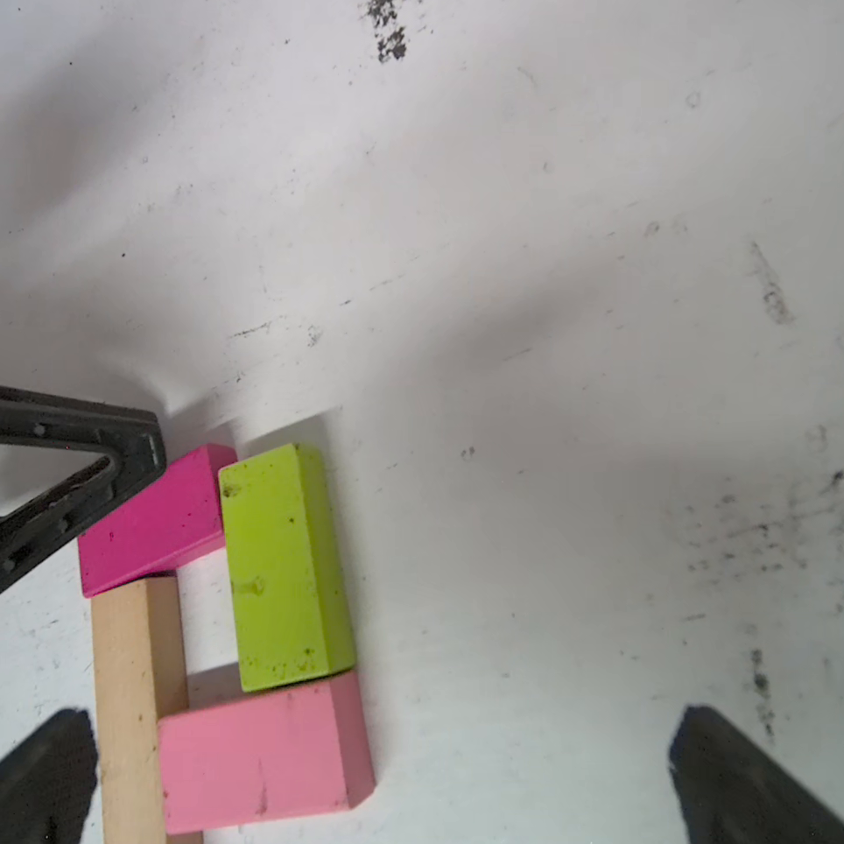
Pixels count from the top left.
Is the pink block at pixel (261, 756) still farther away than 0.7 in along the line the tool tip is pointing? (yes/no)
Yes
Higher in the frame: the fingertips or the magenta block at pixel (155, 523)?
The magenta block at pixel (155, 523)
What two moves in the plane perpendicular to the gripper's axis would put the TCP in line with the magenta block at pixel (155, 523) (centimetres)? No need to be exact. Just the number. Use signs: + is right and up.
-8, -3
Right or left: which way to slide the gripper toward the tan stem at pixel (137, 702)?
left
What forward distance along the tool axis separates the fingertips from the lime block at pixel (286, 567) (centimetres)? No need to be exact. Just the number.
7
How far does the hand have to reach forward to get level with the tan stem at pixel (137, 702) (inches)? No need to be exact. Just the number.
2
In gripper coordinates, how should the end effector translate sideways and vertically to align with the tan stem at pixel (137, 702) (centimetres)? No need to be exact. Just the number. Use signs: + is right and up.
-8, -7
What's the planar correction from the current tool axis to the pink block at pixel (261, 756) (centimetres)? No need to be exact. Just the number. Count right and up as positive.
-3, -6
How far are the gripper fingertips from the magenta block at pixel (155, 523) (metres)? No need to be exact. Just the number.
0.12
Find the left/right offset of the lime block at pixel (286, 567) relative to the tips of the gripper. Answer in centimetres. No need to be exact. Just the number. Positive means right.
-3
